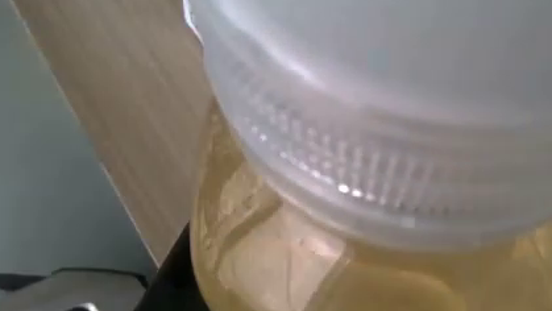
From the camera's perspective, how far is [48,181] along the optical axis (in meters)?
1.203

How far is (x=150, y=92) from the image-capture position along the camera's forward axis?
1.477ft

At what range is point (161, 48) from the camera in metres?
0.479

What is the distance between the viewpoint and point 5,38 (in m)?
1.471

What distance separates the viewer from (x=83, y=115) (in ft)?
1.432

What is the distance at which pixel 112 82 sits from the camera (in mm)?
456

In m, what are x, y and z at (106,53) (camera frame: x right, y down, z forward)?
(-0.174, -0.105, 0.474)

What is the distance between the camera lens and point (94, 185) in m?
1.185

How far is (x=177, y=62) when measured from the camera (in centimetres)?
46.9

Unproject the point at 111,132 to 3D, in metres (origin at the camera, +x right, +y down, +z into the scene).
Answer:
(-0.154, -0.021, 0.427)

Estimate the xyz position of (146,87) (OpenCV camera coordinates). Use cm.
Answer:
(-12.8, -6.8, 45.4)

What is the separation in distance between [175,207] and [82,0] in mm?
276

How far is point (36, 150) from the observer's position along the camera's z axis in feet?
4.138
